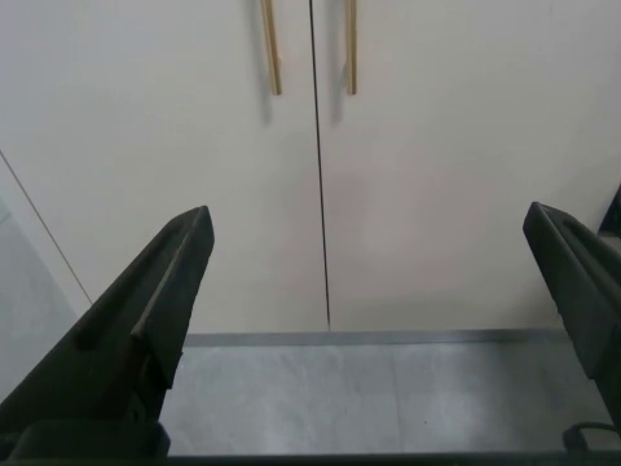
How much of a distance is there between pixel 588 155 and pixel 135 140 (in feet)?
1.858

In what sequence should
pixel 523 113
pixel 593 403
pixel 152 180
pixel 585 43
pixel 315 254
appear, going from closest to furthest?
pixel 585 43
pixel 523 113
pixel 152 180
pixel 315 254
pixel 593 403

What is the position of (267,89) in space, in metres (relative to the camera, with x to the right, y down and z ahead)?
(-0.048, -0.160, 0.478)

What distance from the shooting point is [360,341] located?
0.864 meters

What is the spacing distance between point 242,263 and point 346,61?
34.0 centimetres

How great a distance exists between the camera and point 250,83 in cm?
47.5

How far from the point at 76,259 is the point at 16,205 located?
0.111 meters

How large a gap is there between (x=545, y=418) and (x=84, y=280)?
0.817 meters

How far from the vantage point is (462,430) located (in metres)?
0.711

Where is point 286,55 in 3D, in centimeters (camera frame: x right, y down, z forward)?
(-2.5, -19.0, 45.3)

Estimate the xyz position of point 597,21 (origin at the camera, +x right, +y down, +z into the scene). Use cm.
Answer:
(29.6, -21.9, 41.4)

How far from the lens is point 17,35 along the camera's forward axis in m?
0.454

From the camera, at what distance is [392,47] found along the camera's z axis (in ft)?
1.448

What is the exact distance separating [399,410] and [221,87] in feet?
2.017

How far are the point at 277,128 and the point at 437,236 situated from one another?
0.279 m

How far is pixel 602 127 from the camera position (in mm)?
487

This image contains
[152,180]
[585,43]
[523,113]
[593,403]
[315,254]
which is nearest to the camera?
[585,43]

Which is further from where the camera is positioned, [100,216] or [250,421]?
[250,421]

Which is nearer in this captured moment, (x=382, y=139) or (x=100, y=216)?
(x=382, y=139)

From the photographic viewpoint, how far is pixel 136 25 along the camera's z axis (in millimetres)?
441

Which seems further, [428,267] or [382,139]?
[428,267]

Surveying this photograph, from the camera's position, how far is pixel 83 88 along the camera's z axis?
48.8 centimetres

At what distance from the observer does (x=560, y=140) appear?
0.501 m
